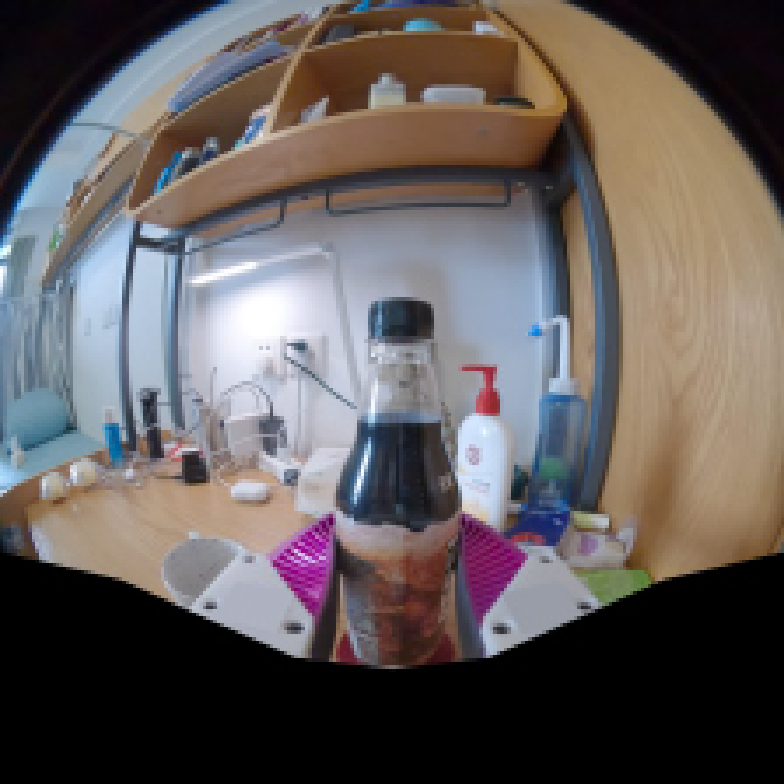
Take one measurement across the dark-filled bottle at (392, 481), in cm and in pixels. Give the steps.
True span ≈ 4.0 cm
Edges: (341, 481), (453, 481)
Span in pixels = 453 − 341 = 112 px
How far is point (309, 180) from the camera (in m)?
0.422
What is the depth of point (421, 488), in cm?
9.9
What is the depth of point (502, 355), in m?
0.534
